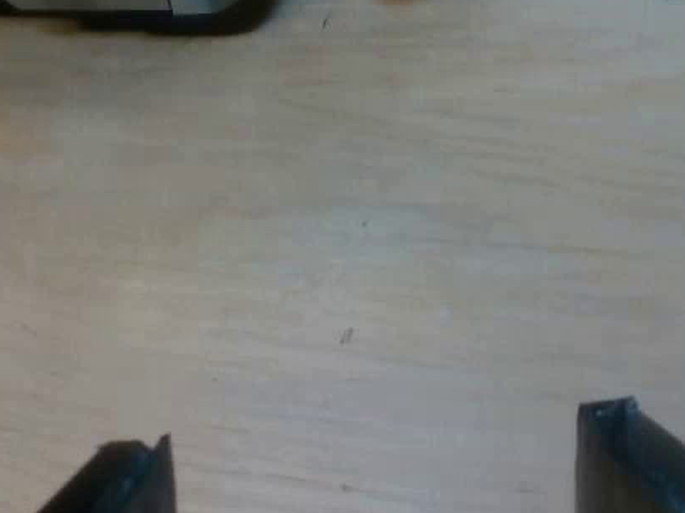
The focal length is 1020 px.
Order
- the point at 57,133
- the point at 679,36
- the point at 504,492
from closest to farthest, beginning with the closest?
the point at 504,492
the point at 679,36
the point at 57,133

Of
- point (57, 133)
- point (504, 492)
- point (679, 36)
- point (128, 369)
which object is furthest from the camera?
point (57, 133)

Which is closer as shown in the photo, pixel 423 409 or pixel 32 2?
pixel 423 409

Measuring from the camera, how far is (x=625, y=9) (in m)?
0.34

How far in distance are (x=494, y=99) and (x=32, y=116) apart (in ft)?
0.52

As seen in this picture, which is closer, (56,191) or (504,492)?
(504,492)

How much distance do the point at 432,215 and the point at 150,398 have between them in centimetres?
10.0

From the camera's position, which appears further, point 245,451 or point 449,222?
point 449,222

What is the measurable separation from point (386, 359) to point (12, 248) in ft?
0.43

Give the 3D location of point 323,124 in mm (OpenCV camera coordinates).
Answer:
(-6, -43, 335)

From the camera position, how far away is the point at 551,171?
1.022 feet

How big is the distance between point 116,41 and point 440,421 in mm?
183

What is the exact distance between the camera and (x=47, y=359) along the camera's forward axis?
31.2 centimetres

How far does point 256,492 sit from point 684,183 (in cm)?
15.2

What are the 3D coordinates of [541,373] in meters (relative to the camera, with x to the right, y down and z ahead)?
(0.055, 0.032, 0.283)

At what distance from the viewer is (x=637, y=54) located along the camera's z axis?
32.6 cm

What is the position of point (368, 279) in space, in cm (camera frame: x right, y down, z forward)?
(0.8, 0.7, 30.5)

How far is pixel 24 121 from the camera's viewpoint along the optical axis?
357 millimetres

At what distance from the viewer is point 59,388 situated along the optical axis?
30.6 centimetres

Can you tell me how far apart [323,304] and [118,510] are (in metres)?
0.21

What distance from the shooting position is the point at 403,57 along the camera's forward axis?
0.34 m

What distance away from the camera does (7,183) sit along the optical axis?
34.6 cm

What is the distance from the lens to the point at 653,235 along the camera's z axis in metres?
0.30
